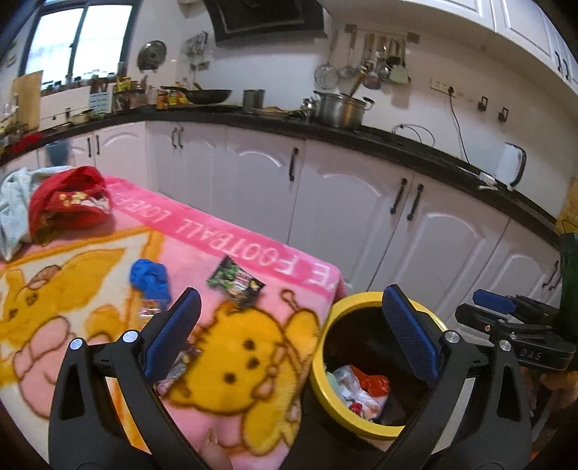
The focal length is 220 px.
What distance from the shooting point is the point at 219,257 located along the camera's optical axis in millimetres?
336

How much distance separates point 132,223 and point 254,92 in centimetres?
106.6

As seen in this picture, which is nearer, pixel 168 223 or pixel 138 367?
pixel 138 367

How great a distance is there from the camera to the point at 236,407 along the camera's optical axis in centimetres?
15.0

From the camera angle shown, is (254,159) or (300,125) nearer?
(300,125)

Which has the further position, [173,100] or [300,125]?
[173,100]

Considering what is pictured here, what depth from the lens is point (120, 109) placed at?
1.250 metres

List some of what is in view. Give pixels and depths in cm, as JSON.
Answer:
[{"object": "pink cartoon blanket", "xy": [253, 362], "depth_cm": 19.8}, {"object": "dark foil snack wrapper", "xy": [236, 283], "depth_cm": 27.9}]

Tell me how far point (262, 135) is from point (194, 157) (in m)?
0.469

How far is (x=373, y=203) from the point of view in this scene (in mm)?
713

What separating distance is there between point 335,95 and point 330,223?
0.599 metres

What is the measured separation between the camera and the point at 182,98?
141.5 centimetres

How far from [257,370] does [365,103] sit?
3.531 ft

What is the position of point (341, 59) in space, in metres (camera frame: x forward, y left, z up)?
(0.977, -0.303, 0.981)

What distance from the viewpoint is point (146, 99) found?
140.0 centimetres

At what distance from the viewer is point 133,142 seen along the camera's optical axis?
116.5cm

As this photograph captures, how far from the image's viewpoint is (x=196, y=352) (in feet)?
0.632

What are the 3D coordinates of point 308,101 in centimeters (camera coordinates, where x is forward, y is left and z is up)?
(106.5, -10.8, 69.5)
